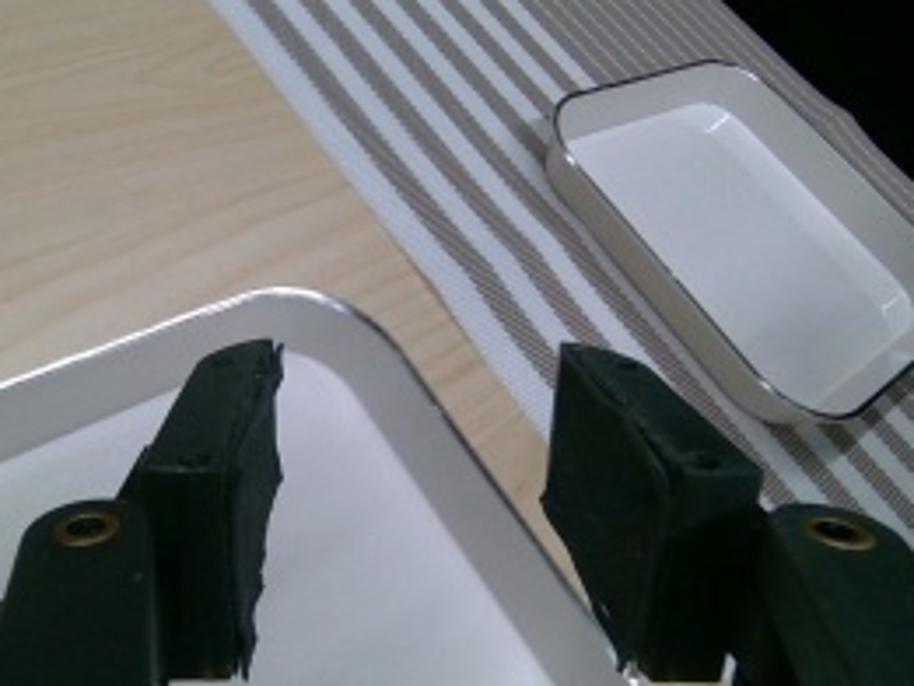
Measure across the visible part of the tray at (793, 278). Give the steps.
Physical size: about 15.9 cm
Edge pixels: (600, 89), (892, 381)
Size in pixels = sqrt((892 - 600)^2 + (381 - 89)^2) = 413 px
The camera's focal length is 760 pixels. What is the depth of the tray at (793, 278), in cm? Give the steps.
Distance from the camera = focal length * physical size / size in pixels = 760 * 15.9 / 413 = 29.3 cm
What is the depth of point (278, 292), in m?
0.187
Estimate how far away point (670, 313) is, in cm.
26.6
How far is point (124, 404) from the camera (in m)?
0.183
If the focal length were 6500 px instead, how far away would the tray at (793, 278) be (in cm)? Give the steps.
Distance from the camera = focal length * physical size / size in pixels = 6500 * 15.9 / 413 = 250.2 cm
